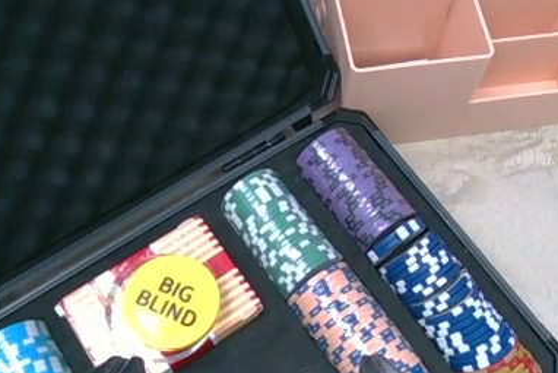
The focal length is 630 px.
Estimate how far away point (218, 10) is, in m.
0.367
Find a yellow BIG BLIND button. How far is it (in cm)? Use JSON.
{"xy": [171, 293], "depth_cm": 31.9}
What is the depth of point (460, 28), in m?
0.396
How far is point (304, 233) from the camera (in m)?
0.339
